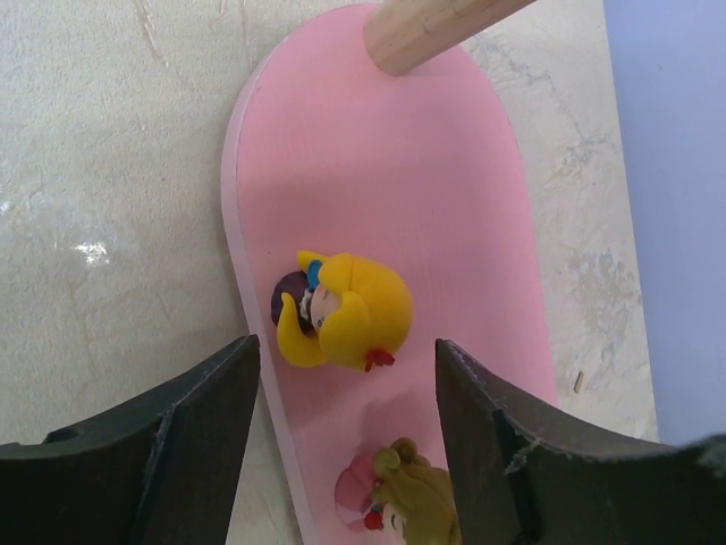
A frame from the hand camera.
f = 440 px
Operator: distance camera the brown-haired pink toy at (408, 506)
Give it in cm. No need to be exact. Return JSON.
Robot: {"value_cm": 16}
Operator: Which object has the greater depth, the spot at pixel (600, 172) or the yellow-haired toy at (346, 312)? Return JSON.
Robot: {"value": "spot at pixel (600, 172)"}
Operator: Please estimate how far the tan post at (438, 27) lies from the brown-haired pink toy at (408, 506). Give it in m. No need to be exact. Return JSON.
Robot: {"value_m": 0.18}
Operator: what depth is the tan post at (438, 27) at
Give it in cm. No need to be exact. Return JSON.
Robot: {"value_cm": 16}
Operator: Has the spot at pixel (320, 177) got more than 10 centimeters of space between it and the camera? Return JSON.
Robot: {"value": true}
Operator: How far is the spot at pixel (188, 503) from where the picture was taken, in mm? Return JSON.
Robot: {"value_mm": 91}
